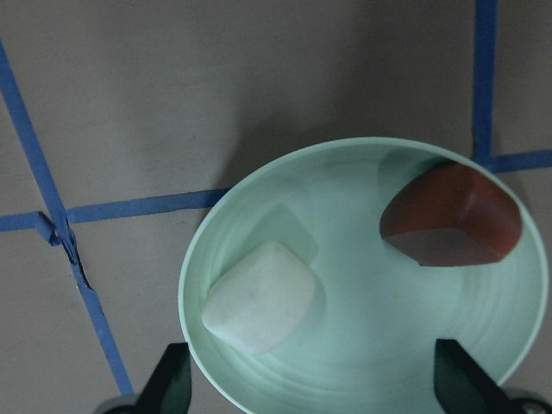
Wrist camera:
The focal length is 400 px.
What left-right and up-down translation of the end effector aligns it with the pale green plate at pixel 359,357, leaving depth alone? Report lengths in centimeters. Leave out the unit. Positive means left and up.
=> -4, -5
